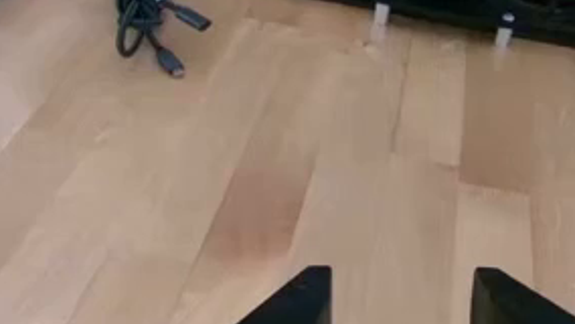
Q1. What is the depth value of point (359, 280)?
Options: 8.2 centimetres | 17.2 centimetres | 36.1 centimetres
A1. 36.1 centimetres

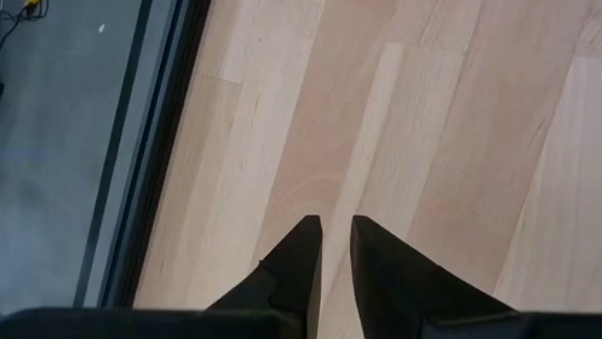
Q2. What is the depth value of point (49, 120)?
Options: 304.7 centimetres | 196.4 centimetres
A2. 196.4 centimetres

